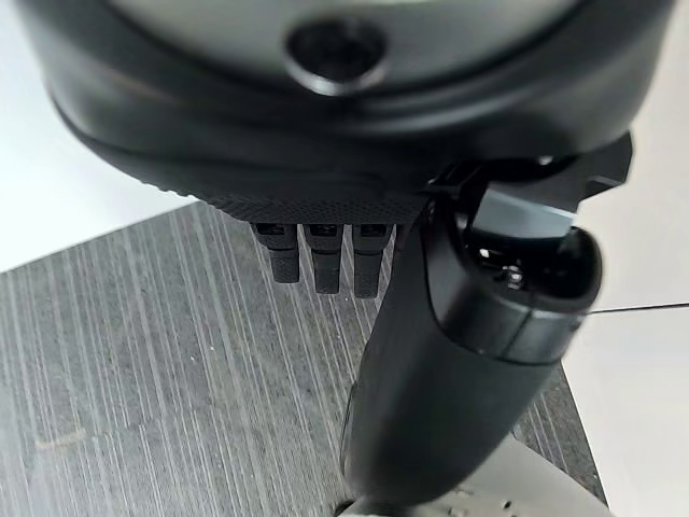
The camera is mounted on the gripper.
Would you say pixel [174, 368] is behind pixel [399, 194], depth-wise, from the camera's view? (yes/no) Yes
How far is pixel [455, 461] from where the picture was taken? About 0.071 meters.
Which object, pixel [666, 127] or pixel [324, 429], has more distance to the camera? Pixel [324, 429].
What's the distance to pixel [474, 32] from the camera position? 0.042 meters.
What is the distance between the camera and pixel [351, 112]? It's roughly 0.052 meters from the lens.
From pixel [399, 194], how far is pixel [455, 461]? Around 0.059 meters, point to point.
